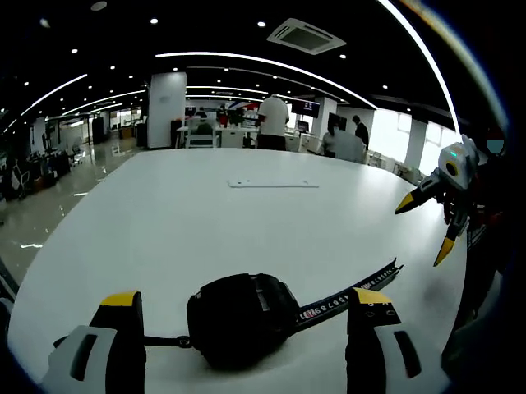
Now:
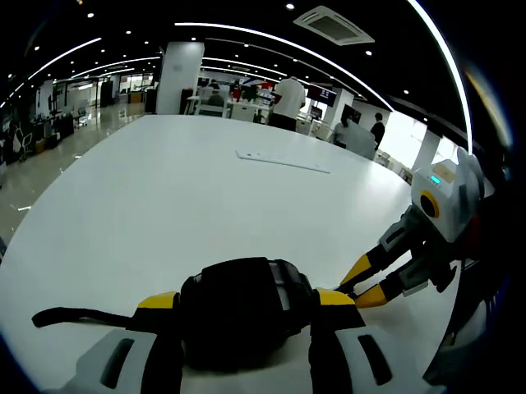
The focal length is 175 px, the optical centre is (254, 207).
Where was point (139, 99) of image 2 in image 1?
[130, 134]
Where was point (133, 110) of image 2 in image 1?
[126, 145]
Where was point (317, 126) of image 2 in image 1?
[306, 139]
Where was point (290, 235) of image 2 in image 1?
[288, 257]
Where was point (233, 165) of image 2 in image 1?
[227, 195]
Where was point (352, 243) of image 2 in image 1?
[350, 253]
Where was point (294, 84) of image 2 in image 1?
[276, 101]
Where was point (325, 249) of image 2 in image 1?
[324, 264]
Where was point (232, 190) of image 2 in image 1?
[228, 221]
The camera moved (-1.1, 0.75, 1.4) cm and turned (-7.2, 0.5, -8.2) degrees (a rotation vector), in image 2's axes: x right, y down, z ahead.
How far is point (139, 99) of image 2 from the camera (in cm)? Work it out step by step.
Same point in image 1: (130, 134)
Lens distortion: too large to triangulate
Estimated depth: about 370.4 cm
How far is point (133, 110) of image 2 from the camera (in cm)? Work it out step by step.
Same point in image 1: (126, 145)
Lens distortion: too large to triangulate
Estimated depth: about 339.1 cm
